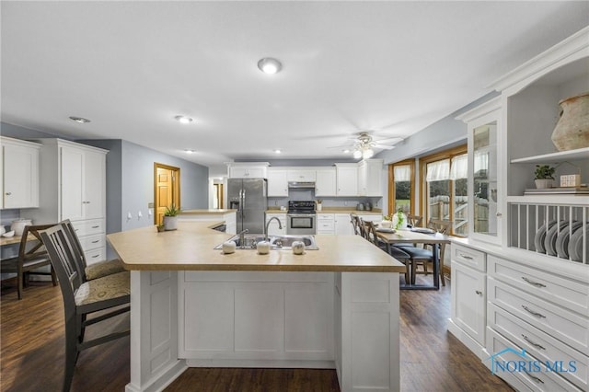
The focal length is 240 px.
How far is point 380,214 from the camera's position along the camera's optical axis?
18.4 feet

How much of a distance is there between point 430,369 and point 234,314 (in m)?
1.55

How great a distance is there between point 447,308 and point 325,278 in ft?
6.44

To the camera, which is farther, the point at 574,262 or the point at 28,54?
the point at 28,54

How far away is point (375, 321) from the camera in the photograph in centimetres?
149

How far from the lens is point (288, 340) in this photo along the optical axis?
5.77 ft

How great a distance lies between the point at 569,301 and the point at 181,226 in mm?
3487

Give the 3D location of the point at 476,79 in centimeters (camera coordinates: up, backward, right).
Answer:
(101, -206, 157)

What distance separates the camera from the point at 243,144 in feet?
15.3

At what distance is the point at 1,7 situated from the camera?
1.29 metres

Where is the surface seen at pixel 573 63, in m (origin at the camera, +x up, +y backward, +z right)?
(0.80, -1.43, 1.67)

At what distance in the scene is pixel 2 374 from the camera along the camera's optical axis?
5.68 feet

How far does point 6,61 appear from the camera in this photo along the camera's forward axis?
1.79 m

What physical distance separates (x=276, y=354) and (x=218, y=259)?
87cm

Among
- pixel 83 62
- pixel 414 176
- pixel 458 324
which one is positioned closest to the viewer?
pixel 83 62

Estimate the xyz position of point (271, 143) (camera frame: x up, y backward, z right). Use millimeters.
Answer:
(1013, -4562, -449)

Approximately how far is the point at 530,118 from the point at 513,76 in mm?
363

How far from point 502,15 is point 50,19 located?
2572mm

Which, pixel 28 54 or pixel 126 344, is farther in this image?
pixel 126 344

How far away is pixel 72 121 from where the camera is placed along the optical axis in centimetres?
327

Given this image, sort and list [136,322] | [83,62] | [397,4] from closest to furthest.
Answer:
[397,4] < [136,322] < [83,62]

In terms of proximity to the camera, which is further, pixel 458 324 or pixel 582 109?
pixel 458 324

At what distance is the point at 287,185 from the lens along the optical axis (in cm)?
628
